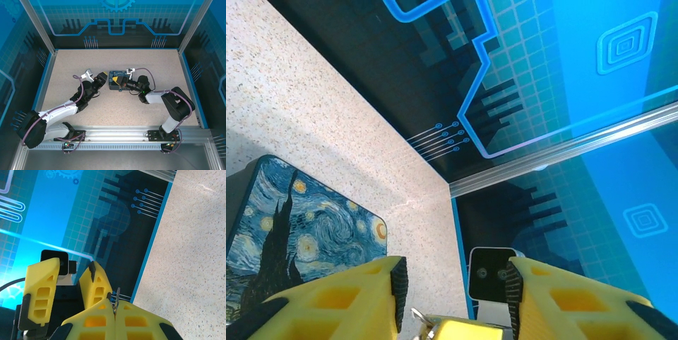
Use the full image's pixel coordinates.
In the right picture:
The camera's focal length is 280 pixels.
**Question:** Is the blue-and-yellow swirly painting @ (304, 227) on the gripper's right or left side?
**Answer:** Left.

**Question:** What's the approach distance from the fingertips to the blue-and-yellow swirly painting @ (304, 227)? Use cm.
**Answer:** 11.9cm.

